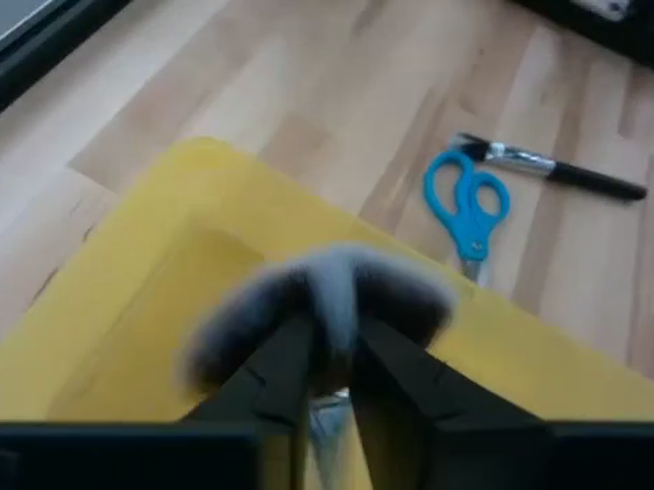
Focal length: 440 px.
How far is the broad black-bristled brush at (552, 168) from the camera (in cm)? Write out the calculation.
True size ≈ 14.3 cm
Edge pixels: (451, 141), (644, 193)
Apparent size = √((644 − 451)² + (193 − 141)²) = 200 px
Distance = focal length × true size / apparent size = 440 × 14.3 / 200 = 31.5 cm
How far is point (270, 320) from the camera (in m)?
0.111
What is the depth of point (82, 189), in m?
0.246
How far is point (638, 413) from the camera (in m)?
0.245
